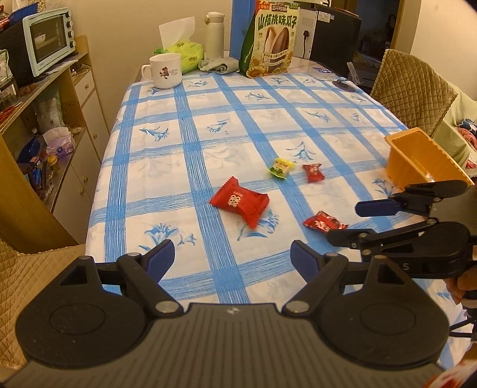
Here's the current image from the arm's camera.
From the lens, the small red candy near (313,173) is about 31 cm away.
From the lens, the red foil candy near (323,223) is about 25 cm away.
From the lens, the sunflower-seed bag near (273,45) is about 54 cm away.
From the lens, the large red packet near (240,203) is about 25 cm away.
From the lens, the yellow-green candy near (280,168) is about 32 cm away.
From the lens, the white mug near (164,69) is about 48 cm away.
